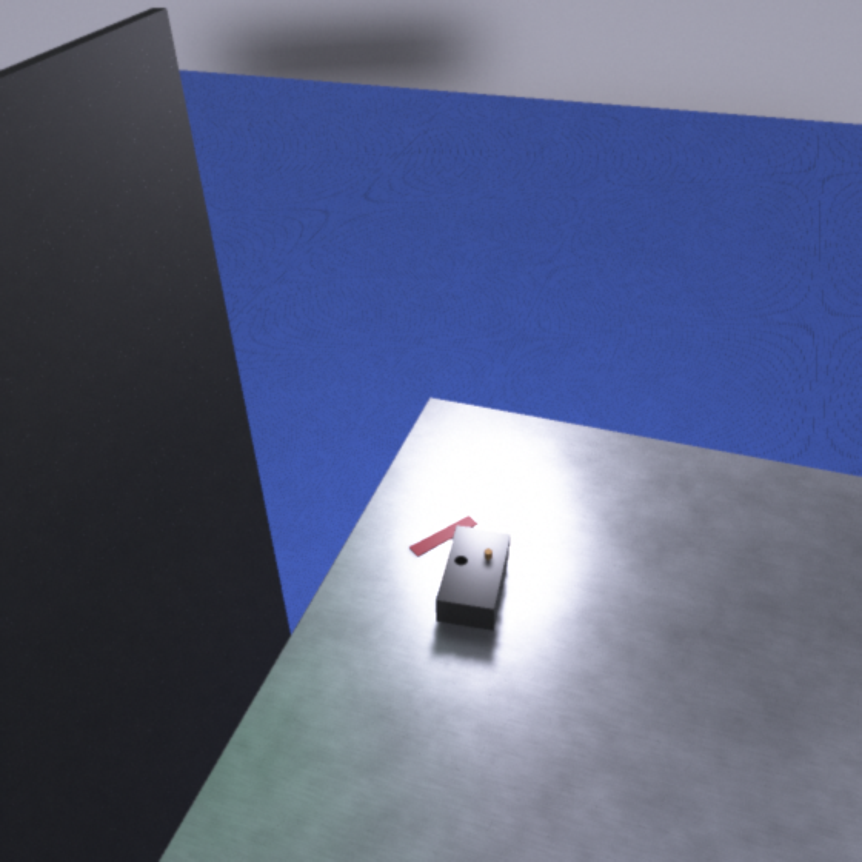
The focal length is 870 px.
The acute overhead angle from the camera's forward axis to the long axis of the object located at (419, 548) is 56°.
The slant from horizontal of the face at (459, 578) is 0°.
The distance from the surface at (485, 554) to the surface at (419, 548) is 101 millimeters.
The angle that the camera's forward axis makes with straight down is 52°.
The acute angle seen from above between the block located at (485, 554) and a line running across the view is 77°.
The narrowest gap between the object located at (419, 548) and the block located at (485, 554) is 13 millimeters.
